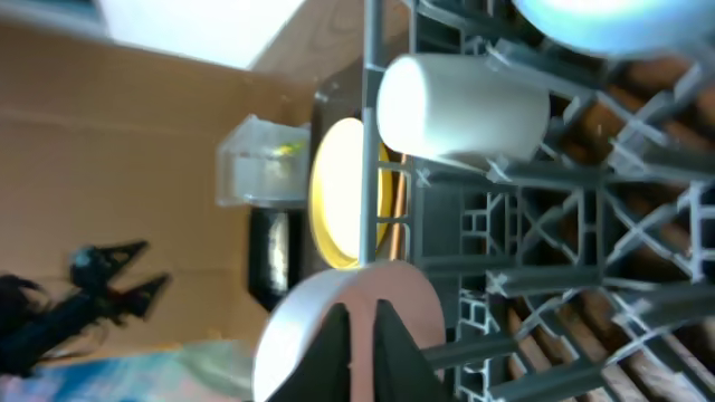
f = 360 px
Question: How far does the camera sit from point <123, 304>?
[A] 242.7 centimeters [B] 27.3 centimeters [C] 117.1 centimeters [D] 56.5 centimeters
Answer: D

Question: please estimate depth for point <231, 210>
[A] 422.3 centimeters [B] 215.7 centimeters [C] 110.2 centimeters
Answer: C

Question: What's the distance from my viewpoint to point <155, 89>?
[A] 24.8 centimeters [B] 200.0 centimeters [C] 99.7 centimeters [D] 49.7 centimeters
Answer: C

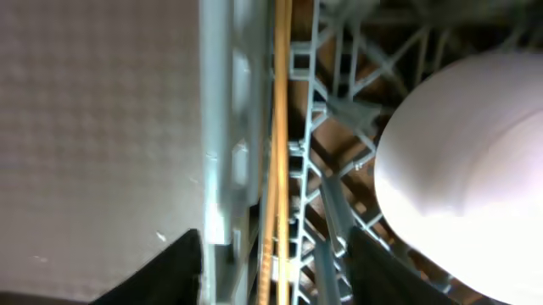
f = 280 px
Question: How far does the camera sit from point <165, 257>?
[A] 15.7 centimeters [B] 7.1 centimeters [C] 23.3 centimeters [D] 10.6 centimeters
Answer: B

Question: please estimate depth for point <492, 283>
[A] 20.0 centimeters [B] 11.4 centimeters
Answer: B

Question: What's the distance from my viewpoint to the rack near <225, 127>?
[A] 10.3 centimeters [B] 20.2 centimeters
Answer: A

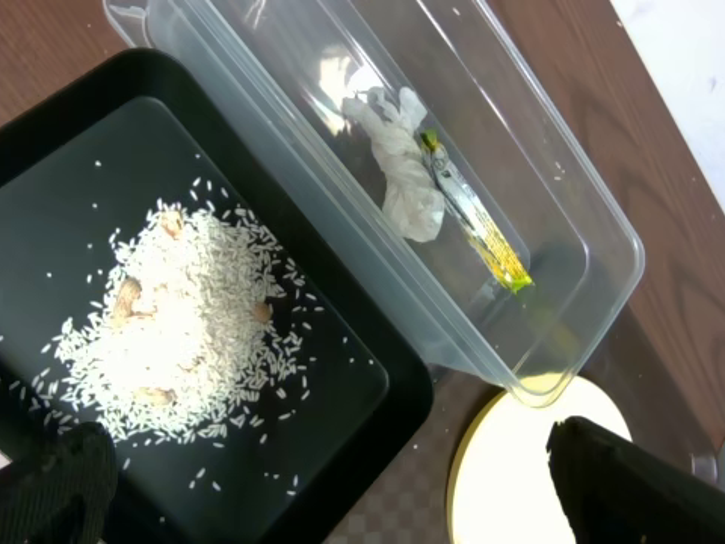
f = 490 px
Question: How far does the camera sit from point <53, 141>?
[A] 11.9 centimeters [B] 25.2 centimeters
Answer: B

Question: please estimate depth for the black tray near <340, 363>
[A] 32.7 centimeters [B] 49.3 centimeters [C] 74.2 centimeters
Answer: A

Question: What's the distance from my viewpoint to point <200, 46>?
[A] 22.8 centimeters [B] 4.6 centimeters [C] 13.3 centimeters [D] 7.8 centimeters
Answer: A

